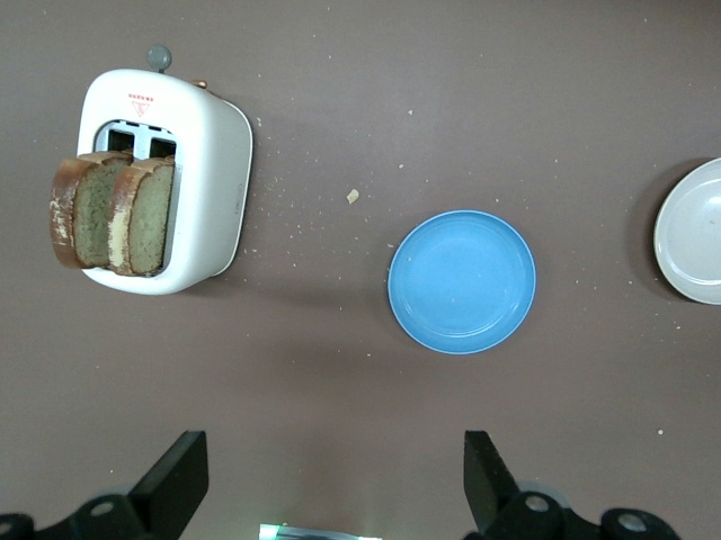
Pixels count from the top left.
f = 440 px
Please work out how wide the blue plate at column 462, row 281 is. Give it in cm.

Probably around 19.7 cm.

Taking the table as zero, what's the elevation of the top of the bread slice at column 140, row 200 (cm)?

Its top is 23.9 cm up.

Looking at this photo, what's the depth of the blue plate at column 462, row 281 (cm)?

Roughly 60.6 cm.

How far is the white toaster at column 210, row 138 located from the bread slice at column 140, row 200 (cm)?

~10.1 cm

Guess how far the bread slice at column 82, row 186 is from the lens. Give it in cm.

The bread slice at column 82, row 186 sits about 36.7 cm away.

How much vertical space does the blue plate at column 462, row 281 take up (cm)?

It stands 1.5 cm high.

